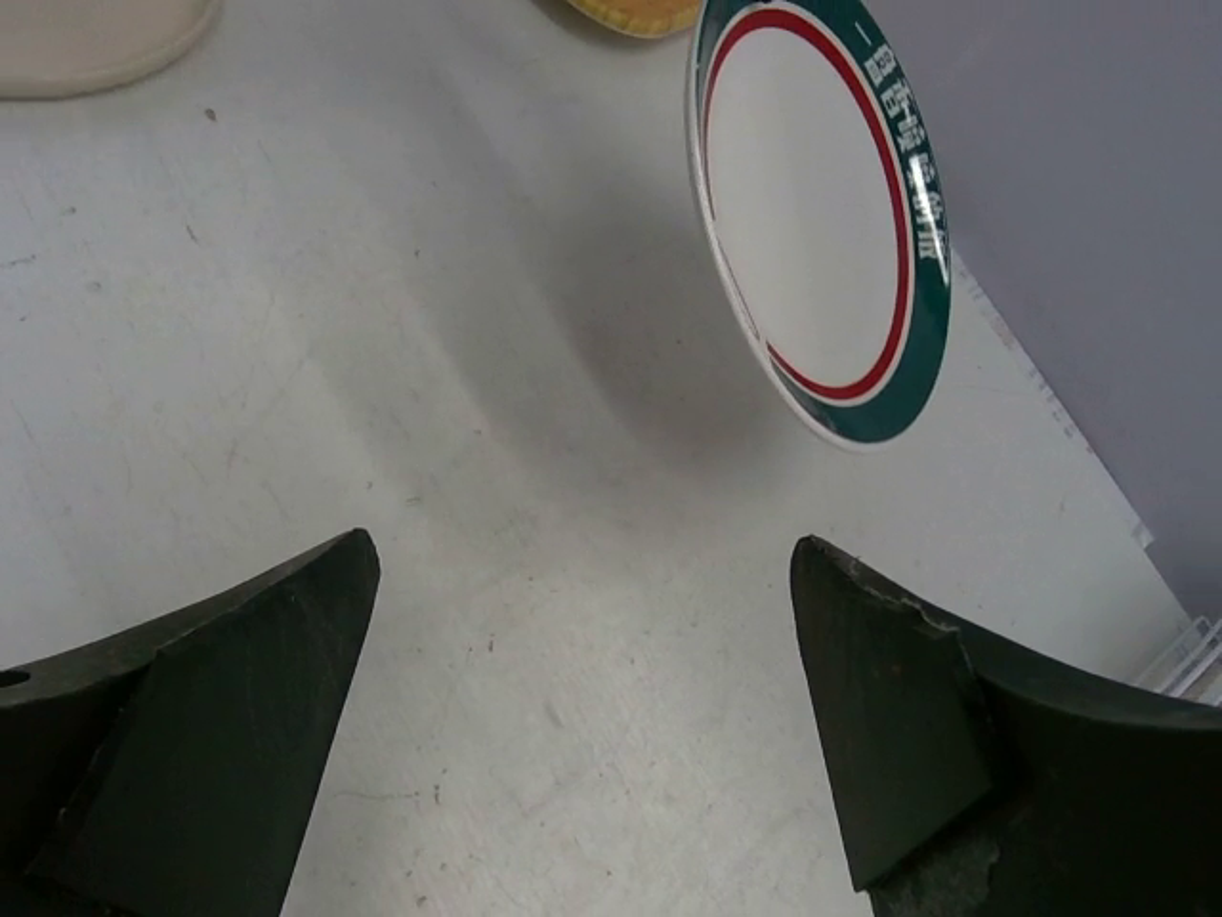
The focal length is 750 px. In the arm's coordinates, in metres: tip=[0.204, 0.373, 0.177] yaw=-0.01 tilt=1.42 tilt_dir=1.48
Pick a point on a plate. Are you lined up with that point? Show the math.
Plate: at (816, 182)
Where the gripper would land if lowered straight down: (391, 703)
Error right in the picture: about 0.123 m
Error up in the picture: about 0.211 m
Picture right, in the arm's axes = (cos(yaw), sin(yaw)) = (cos(-0.01), sin(-0.01)) = (1.000, -0.010)
Picture up, in the arm's axes = (-sin(yaw), cos(yaw)) = (0.010, 1.000)
Move = error right * picture right + error up * picture up = 0.123 * (1.000, -0.010) + 0.211 * (0.010, 1.000) = (0.125, 0.210) m
Target = tip + move = (0.204, 0.373) + (0.125, 0.210) = (0.329, 0.583) m
Length of the move = sqrt(0.125^2 + 0.210^2) = 0.244 m
Lined up (within 0.02 m)? 0.244 >= 0.02, so no
